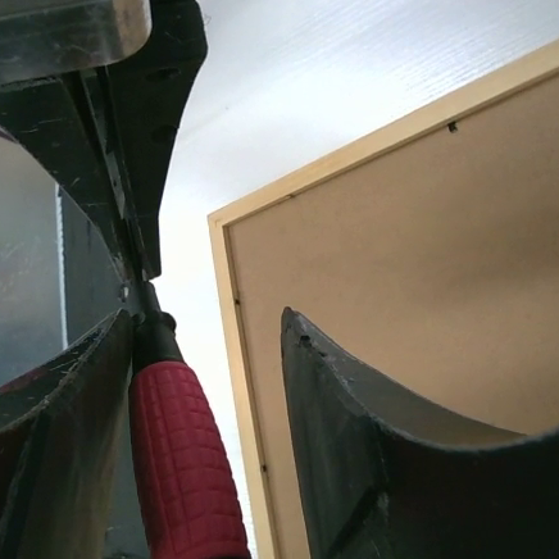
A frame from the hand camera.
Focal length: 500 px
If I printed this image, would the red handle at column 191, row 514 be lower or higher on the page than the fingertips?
lower
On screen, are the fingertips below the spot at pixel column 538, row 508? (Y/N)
N
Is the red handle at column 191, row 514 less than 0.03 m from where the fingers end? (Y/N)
N
